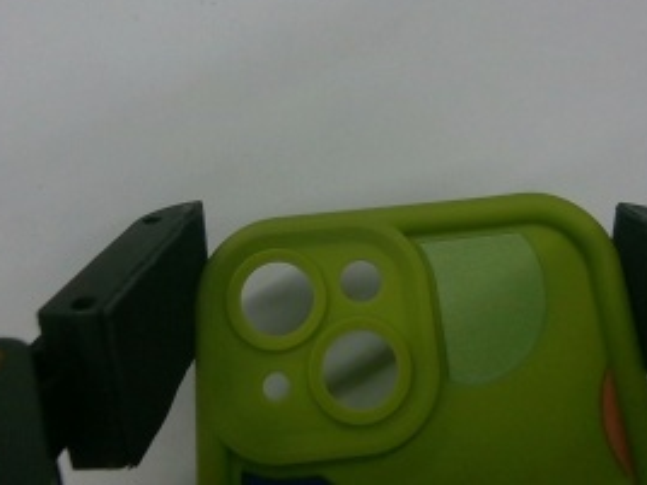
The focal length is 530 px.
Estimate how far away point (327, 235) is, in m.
0.090
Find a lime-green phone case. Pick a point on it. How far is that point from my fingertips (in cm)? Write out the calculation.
Where the fingertips would meet: pixel (407, 231), depth ≈ 11.4 cm
Lime-green phone case: pixel (418, 346), depth ≈ 8.6 cm
Forward = object depth - fingertip depth = 8.6 - 11.4 = -2.8 cm
Right of the fingertips ≈ 0.0 cm
Down from the fingertips ≈ 1.7 cm
Straight-line distance = √(forward² + right² + down²) = √((-2.8)² + 0.0² + 1.7²) = 3.3 cm
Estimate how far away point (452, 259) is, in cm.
9.0
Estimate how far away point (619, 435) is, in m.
0.082
